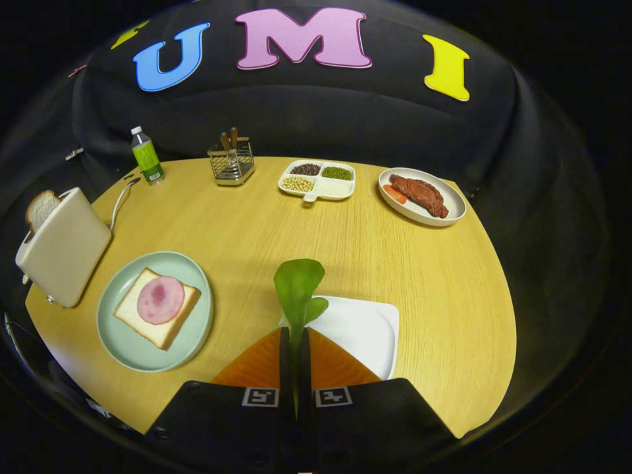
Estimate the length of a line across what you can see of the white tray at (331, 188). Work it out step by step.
Real size ~ 16.5 cm
Edge pixels: (279, 177), (354, 185)
Size in the image = sqrt((354 - 279)**2 + (185 - 177)**2) = 75 px
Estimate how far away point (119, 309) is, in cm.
21.7
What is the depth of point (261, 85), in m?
0.427
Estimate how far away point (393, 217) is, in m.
0.382
